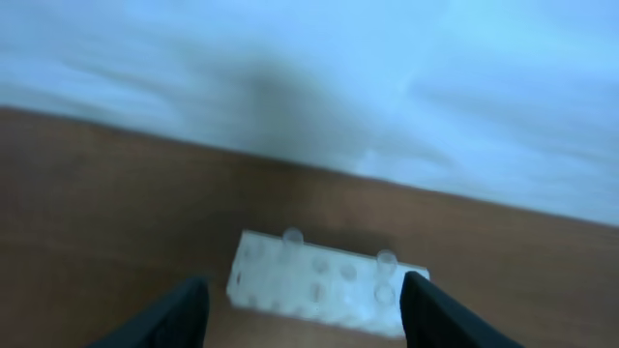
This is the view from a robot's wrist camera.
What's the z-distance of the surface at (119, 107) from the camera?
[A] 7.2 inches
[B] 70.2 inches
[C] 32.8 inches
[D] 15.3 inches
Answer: [D] 15.3 inches
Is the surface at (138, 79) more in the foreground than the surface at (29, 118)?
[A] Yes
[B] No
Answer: [A] Yes
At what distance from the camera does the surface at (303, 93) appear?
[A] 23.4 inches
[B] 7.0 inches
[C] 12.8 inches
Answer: [C] 12.8 inches
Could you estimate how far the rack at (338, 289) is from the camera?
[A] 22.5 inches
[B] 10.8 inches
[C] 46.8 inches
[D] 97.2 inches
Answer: [B] 10.8 inches
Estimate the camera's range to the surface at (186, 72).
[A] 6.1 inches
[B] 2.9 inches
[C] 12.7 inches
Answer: [C] 12.7 inches
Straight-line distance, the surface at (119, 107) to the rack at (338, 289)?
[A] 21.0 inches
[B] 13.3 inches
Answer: [B] 13.3 inches
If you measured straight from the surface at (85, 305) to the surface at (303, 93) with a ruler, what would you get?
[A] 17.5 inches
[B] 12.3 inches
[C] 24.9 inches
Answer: [B] 12.3 inches
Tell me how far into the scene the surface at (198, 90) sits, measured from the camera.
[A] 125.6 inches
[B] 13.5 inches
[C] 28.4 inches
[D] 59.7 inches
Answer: [B] 13.5 inches
